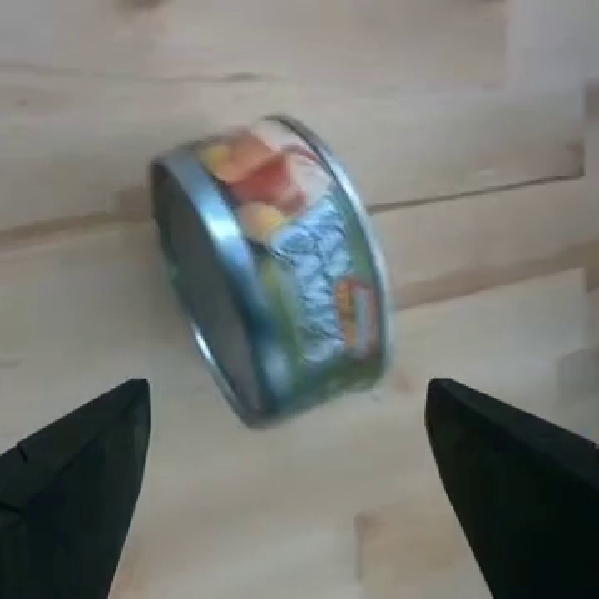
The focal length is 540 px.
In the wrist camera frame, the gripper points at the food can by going up.
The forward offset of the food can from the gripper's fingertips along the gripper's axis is 1.7 centimetres.
